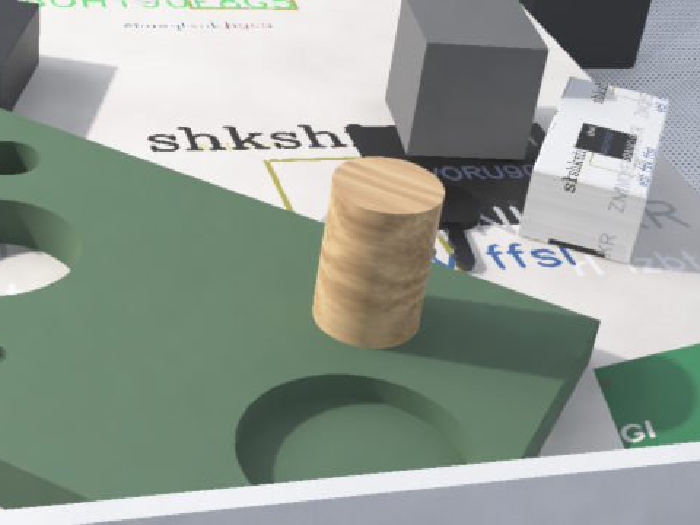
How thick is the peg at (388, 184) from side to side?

~27 mm

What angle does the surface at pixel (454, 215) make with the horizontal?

~1°

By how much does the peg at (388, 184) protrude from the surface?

~38 mm

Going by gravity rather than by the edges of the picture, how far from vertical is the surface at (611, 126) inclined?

~90°

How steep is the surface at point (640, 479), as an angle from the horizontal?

~90°

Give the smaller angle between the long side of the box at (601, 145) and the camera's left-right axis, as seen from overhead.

~74°

